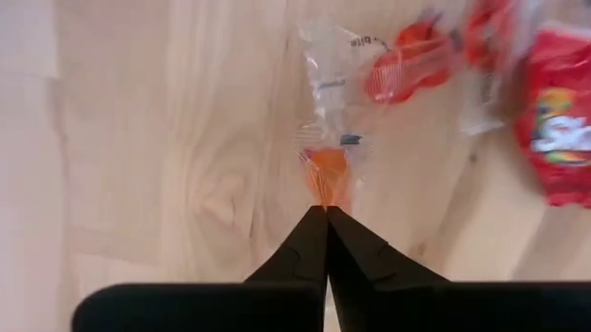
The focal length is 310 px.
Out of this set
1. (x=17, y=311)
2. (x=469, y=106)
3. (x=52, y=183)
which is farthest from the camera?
(x=17, y=311)

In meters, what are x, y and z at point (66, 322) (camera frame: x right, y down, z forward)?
(-0.138, 0.094, 0.184)

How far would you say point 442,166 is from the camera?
14.6 cm

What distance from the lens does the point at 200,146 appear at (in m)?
0.147

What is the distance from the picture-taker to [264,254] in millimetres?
166

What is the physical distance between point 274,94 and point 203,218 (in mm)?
73

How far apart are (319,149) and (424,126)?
0.161 feet

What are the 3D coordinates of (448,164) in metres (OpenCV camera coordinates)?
(0.073, -0.001, 0.145)

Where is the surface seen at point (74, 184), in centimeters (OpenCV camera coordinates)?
(-11.1, 0.9, 15.5)

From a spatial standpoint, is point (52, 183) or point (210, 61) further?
point (52, 183)

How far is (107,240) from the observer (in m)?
0.165

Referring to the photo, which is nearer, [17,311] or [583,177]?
[583,177]

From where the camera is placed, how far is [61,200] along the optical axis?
158 millimetres

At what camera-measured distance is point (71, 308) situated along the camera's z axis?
18.1cm

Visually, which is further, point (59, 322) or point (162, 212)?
point (59, 322)

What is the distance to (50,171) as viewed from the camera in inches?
6.04

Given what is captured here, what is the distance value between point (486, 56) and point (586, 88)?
0.041 meters

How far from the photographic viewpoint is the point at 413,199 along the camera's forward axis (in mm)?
152

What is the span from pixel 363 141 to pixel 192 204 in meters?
0.091

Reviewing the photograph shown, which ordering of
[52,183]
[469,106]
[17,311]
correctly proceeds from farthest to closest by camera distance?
[17,311]
[52,183]
[469,106]

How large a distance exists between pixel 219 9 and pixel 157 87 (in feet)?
0.145

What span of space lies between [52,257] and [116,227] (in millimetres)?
44

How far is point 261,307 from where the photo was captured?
0.115 feet
